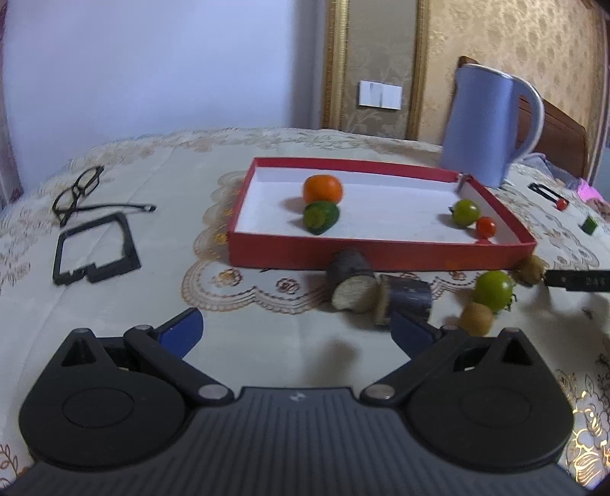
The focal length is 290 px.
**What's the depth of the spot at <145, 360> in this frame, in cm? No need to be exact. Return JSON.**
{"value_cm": 7}

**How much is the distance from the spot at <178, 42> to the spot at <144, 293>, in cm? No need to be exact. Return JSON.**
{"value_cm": 87}

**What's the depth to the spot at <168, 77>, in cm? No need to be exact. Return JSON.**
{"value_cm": 74}

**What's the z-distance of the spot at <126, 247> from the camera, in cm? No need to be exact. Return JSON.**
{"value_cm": 23}

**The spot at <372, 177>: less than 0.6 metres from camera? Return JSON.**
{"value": true}

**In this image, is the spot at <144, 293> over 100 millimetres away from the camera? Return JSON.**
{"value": true}

